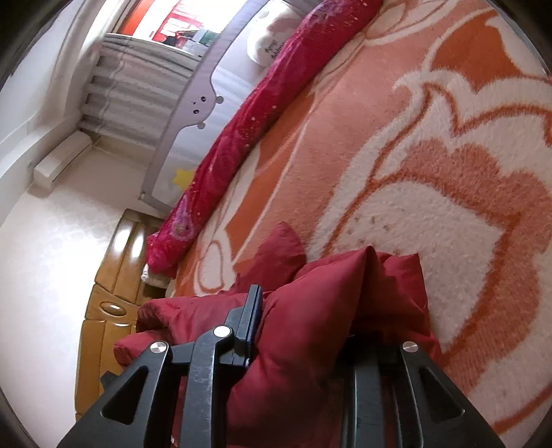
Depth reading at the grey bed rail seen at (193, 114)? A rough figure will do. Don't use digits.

one hundred nine centimetres

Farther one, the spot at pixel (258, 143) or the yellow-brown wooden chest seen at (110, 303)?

the yellow-brown wooden chest seen at (110, 303)

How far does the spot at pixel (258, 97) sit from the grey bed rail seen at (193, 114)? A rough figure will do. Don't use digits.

seventy-three centimetres

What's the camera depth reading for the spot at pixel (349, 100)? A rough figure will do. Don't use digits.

thirty-three centimetres

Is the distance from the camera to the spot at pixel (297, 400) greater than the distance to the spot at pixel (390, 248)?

no

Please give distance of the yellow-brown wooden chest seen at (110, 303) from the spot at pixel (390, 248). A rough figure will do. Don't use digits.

one hundred fifty centimetres

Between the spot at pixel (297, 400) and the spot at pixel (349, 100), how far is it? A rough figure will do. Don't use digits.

forty-three centimetres

